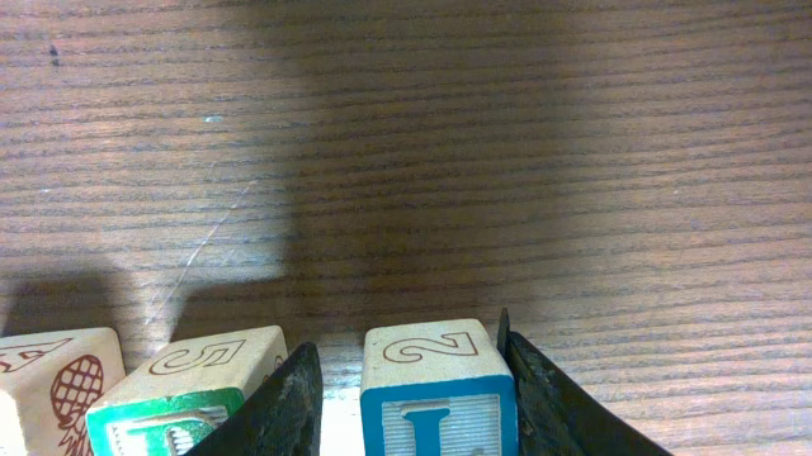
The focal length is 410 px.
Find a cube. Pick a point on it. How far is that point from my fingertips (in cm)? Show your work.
Where the fingertips would meet: pixel (401, 377), depth ~ 9.5 cm
Cube: pixel (438, 393), depth ~ 7.4 cm
Ahead = object depth - fingertip depth = 7.4 - 9.5 = -2.1 cm
Right of the fingertips ~ 0.7 cm
Down from the fingertips ~ -0.5 cm
Distance = sqrt(ahead**2 + right**2 + down**2) = sqrt((-2.1)**2 + 0.7**2 + (-0.5)**2) = 2.3 cm
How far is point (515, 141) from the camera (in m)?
0.10
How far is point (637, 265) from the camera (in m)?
0.11
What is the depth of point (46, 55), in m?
0.09
